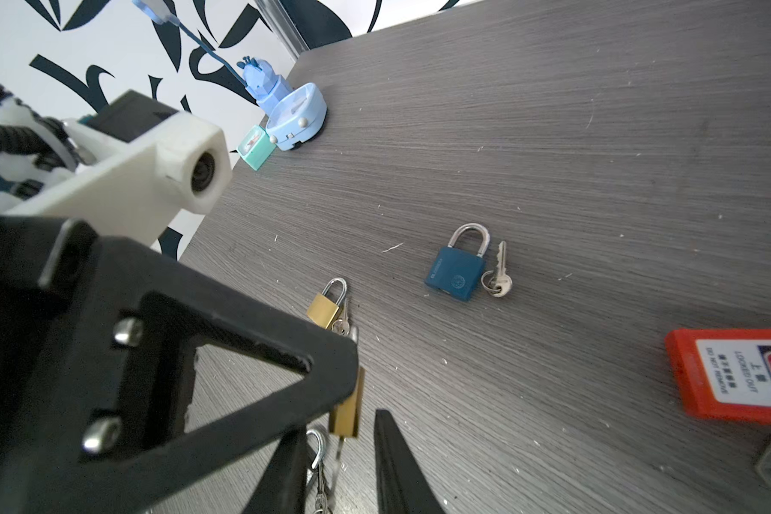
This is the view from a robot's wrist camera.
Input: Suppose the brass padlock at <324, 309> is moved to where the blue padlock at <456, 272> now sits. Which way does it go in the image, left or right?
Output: Right
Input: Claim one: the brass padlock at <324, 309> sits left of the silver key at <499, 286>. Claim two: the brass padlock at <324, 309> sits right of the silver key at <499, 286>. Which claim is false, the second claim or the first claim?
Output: The second claim
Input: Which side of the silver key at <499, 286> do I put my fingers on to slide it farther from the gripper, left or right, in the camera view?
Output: Left
